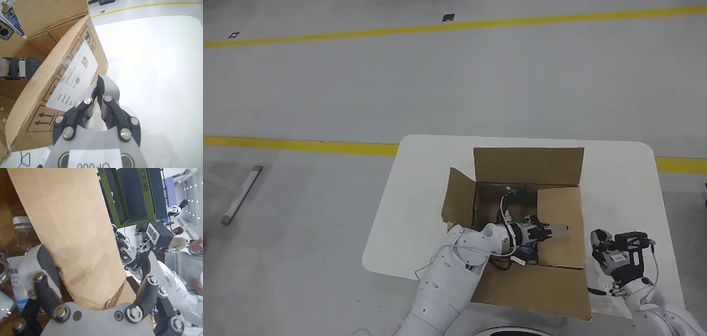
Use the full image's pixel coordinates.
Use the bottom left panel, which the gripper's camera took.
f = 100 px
Could you estimate how far the point at x=142, y=197 is from the camera, in cm? Round it. Digits only.
114
I want to know how far the green cart seen at x=131, y=189 is from the camera. Give it in cm. Round it. Digits only.
116
Depth reading at the point at x=37, y=325, in cm? Round it. Digits only.
7
Compute the depth of the point at x=135, y=266 in camera coordinates. Give it in cm. Round it. Digits only.
29
Give me the depth of the point at x=138, y=260. Give it in cm. Round it. Digits only.
28
Say how far the green cart seen at x=131, y=189 is from the point at x=142, y=197. Give it in cm. Round it. Digits only.
17
